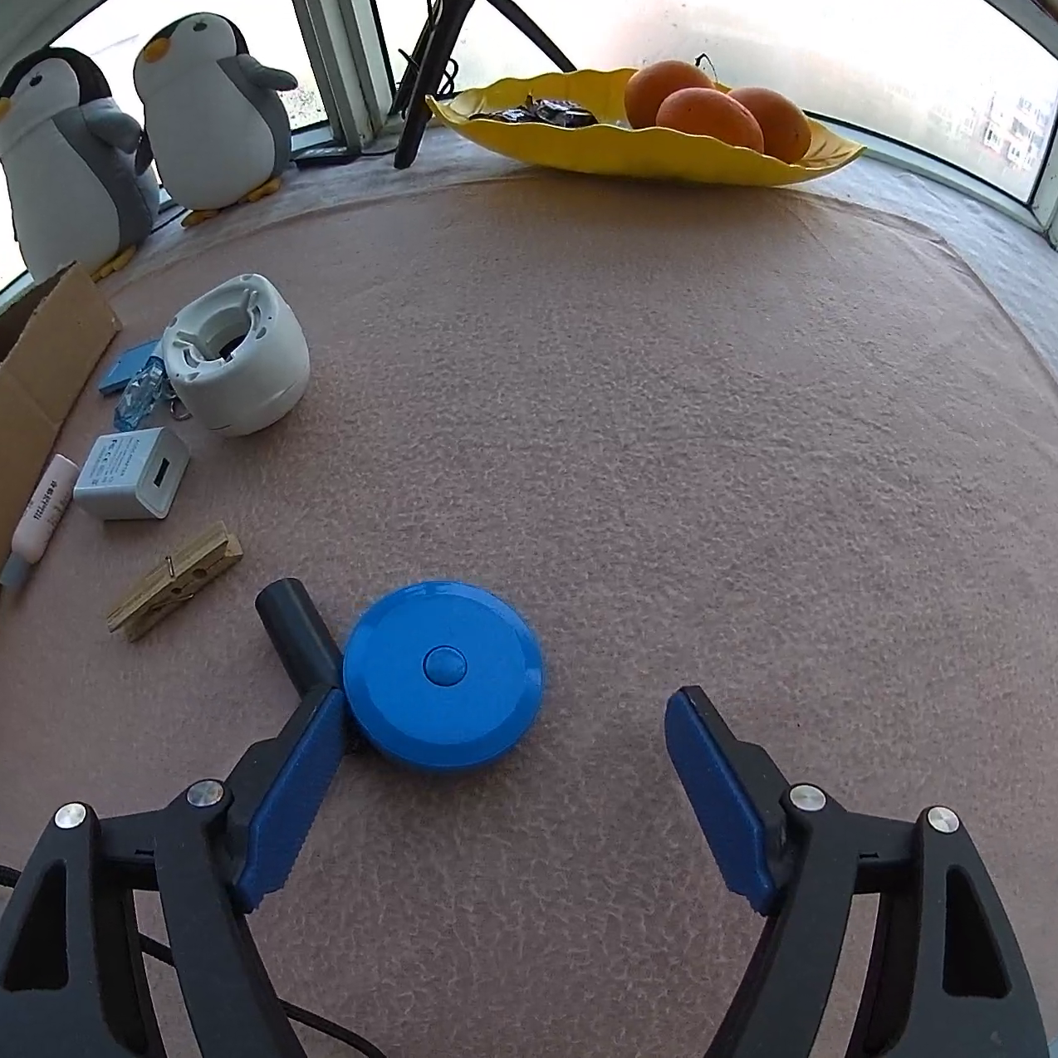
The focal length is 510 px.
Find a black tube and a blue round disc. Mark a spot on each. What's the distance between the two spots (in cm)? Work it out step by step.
Black tube: at (311, 654), depth ≈ 12.9 cm
Blue round disc: at (444, 669), depth ≈ 11.7 cm
Gap across the image ≈ 3.8 cm
Depth gap = 12.9 − 11.7 = 1.2 cm
Total distance = √(gap across the image² + depth gap²) = √(3.8² + 1.2²) = 4.0 cm
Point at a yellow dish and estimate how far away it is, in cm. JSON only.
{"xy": [606, 149], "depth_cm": 20.9}
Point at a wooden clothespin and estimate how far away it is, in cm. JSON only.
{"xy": [213, 550], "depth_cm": 15.0}
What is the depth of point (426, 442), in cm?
17.3
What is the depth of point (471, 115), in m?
0.253
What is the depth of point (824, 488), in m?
0.149
